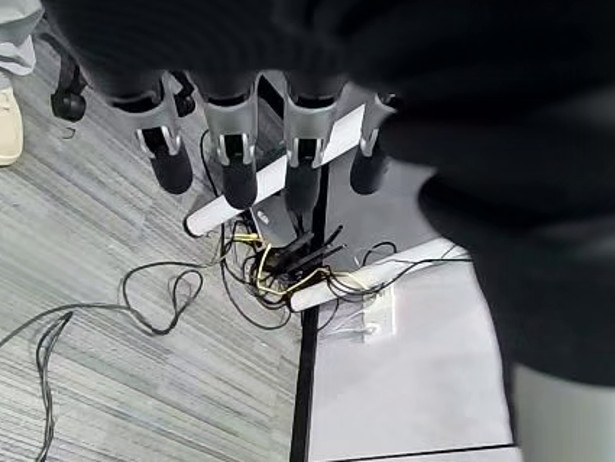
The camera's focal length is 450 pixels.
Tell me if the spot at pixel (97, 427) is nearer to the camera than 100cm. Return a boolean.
True

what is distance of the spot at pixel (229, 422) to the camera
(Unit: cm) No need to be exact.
87

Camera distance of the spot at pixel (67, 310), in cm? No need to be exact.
69

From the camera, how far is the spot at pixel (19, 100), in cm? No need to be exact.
76

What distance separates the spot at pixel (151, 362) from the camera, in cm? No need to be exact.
78

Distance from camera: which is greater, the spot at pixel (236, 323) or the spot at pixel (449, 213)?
spot at pixel (236, 323)

